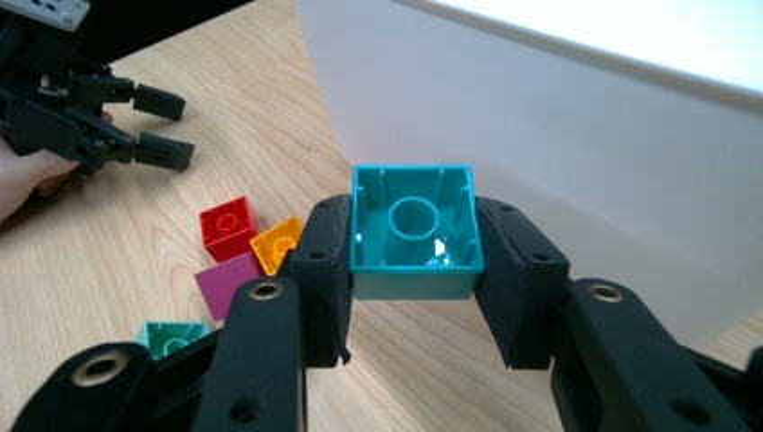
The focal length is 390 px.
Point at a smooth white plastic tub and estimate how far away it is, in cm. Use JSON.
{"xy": [601, 128], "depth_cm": 10.2}
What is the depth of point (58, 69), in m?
0.262
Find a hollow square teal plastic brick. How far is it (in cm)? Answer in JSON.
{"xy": [420, 249], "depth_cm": 9.9}
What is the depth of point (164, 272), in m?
0.256
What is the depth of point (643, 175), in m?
0.101
